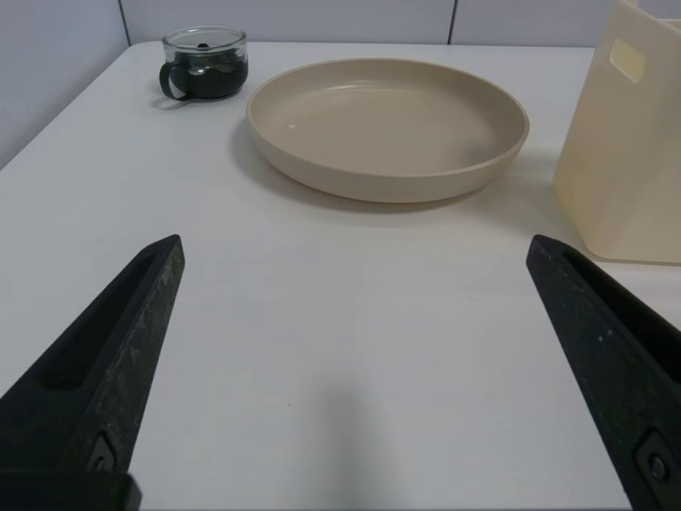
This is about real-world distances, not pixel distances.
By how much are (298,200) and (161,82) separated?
21.0cm

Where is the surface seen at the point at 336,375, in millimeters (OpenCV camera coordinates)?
(-2, 54, 211)

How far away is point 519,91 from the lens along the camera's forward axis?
1.557 feet

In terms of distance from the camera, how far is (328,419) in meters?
0.194

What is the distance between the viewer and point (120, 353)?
0.079 meters

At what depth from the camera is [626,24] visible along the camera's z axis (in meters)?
0.240

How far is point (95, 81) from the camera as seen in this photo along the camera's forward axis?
0.470 m

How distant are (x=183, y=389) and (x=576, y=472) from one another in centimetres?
16.1

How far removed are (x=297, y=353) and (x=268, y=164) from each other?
17.5 centimetres

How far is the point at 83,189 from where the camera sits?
31.9 centimetres

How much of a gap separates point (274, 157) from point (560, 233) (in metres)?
0.188

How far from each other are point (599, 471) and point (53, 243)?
0.299 m

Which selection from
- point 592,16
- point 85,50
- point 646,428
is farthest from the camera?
point 592,16

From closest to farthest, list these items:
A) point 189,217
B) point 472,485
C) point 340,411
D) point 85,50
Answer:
point 472,485, point 340,411, point 189,217, point 85,50

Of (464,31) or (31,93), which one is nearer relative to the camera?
(31,93)

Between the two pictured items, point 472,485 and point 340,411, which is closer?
point 472,485

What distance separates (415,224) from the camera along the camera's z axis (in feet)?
0.976

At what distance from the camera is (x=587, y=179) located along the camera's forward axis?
11.01 inches

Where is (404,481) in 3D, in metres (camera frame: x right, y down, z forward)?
(0.024, 0.084, 0.176)

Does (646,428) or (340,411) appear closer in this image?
(646,428)

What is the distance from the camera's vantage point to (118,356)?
0.078m

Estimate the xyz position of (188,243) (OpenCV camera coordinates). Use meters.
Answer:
(-0.091, -0.007, 0.276)

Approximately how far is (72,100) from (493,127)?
1.291ft
